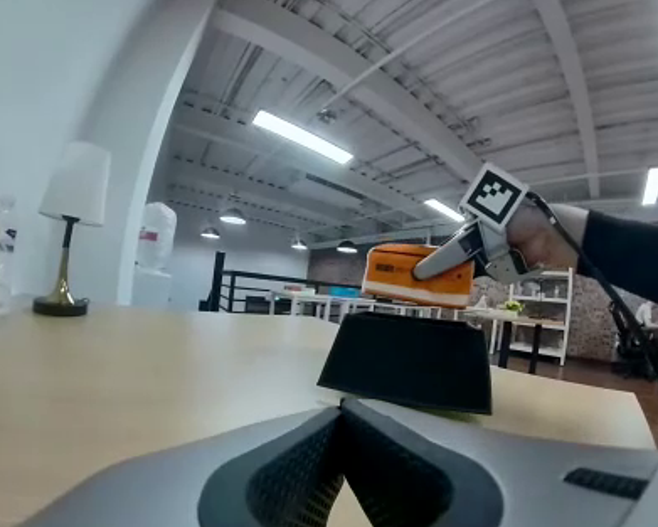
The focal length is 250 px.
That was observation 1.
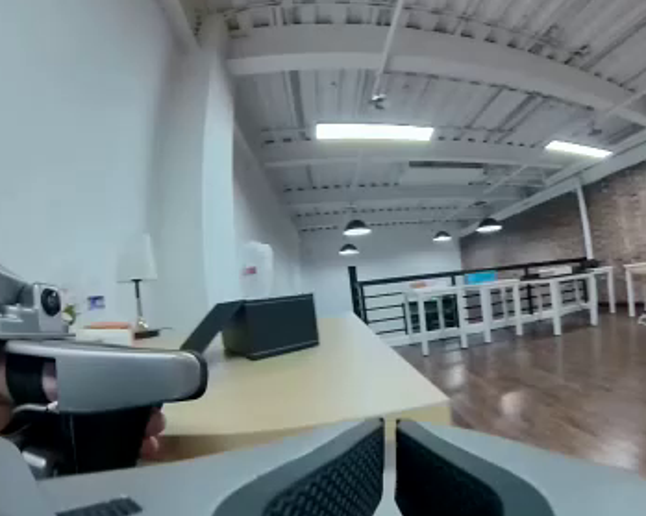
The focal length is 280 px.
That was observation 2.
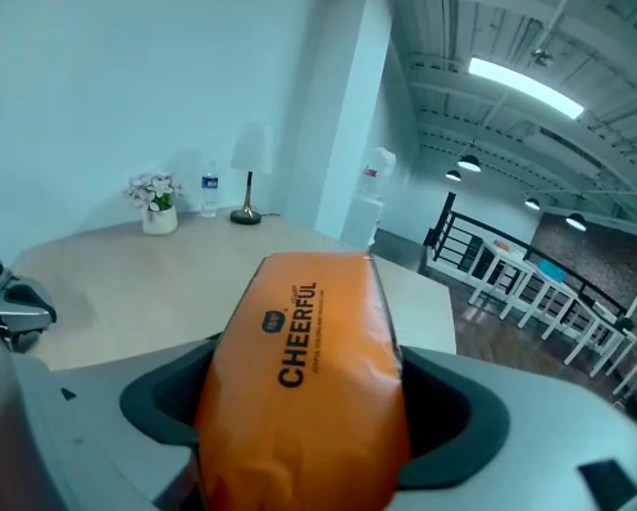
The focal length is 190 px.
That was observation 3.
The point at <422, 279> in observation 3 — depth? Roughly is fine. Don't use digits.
two feet
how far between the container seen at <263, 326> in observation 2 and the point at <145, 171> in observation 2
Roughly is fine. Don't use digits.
five feet
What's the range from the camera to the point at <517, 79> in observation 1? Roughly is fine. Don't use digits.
five feet
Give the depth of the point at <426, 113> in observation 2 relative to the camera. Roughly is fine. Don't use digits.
ten feet
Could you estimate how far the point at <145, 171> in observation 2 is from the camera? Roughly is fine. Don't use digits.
five feet
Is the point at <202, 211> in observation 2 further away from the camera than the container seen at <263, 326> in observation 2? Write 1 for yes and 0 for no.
1
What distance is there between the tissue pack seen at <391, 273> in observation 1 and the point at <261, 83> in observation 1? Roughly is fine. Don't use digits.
nine feet
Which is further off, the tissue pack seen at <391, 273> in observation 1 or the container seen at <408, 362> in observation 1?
the tissue pack
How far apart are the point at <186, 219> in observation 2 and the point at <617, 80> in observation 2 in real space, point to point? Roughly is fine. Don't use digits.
fourteen feet
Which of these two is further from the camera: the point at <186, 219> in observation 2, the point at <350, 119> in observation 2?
the point at <350, 119> in observation 2
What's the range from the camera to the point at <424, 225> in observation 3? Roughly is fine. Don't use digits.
fifteen feet
